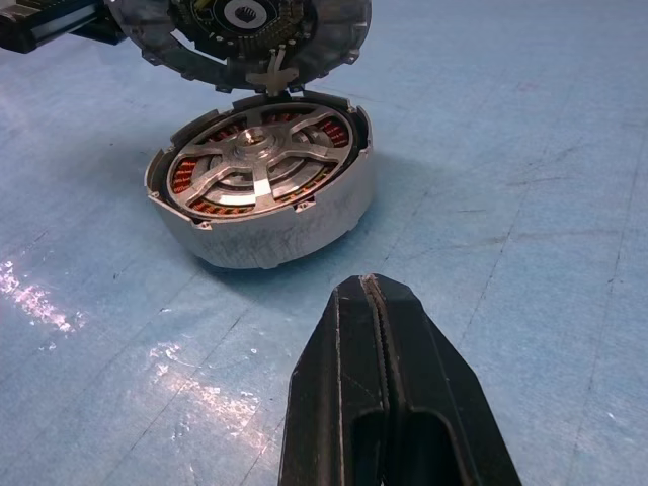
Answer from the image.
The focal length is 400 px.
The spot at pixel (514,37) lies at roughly 27.4 centimetres from the camera.
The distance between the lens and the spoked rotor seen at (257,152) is 17.6 centimetres.
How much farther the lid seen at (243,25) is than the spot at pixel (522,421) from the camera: 6.6 centimetres.
